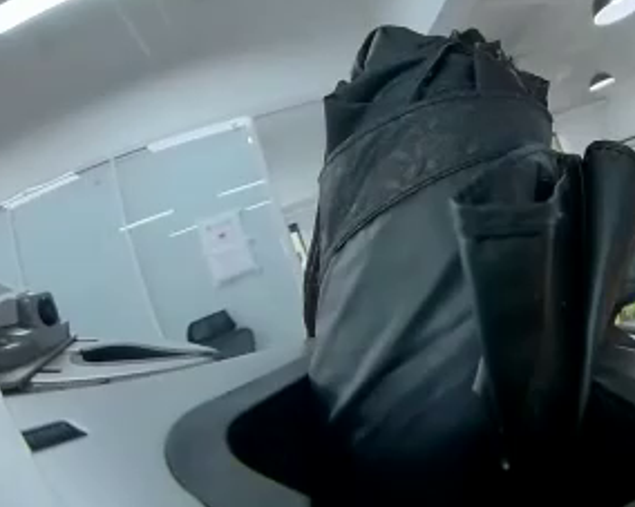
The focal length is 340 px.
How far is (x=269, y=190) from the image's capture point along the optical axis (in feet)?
8.153

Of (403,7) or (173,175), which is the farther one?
(173,175)

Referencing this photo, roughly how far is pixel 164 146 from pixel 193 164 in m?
0.264

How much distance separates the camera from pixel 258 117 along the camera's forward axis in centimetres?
244.5

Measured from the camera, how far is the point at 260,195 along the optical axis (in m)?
2.487

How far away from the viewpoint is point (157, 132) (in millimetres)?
2461

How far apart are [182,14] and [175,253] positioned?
5.535ft

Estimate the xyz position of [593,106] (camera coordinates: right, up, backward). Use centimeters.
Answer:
(507.5, 269.1, -454.2)

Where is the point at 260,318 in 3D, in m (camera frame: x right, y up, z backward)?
(-0.387, -0.434, -2.489)

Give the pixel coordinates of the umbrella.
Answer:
(419, 242)

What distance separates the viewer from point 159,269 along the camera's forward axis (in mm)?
2524

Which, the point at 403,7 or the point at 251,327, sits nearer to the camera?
the point at 403,7

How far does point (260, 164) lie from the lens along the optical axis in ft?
8.154

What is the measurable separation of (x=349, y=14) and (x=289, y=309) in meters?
2.282

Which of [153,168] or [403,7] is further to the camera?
[153,168]

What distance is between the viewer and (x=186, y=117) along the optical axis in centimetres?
245.1

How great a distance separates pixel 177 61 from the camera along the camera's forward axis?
2.443 metres

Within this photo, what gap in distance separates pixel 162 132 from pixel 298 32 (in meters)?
1.244
